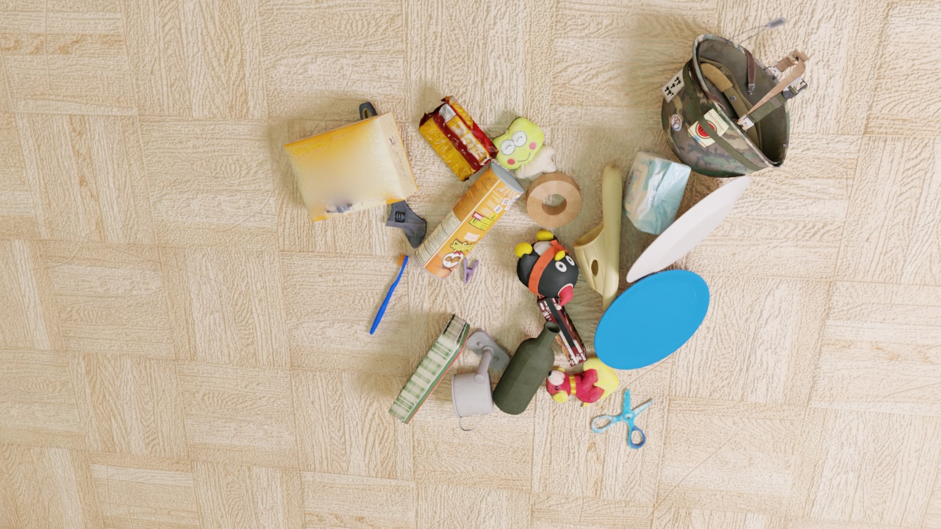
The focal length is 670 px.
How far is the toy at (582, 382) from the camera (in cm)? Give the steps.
Endpoints: (548, 393), (615, 373)
Physical size ≈ 13.2 cm
Size in pixels = √((615 − 548)² + (393 − 373)²) = 70 px
Depth = focal length × physical size / size in pixels = 670 × 13.2 / 70 = 126.3 cm
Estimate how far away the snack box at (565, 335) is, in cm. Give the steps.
Endpoints: (545, 297), (582, 363)
Physical size ≈ 13.9 cm
Size in pixels = √((582 − 545)² + (363 − 297)²) = 76 px
Depth = focal length × physical size / size in pixels = 670 × 13.9 / 76 = 122.5 cm
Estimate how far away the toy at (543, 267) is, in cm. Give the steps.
Endpoints: (518, 243), (567, 303)
Physical size ≈ 13.4 cm
Size in pixels = √((567 − 518)² + (303 − 243)²) = 77 px
Depth = focal length × physical size / size in pixels = 670 × 13.4 / 77 = 116.6 cm
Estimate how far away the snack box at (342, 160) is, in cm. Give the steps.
Endpoints: (298, 186), (406, 152)
Physical size ≈ 19.4 cm
Size in pixels = √((406 − 298)² + (186 − 152)²) = 113 px
Depth = focal length × physical size / size in pixels = 670 × 19.4 / 113 = 115.0 cm
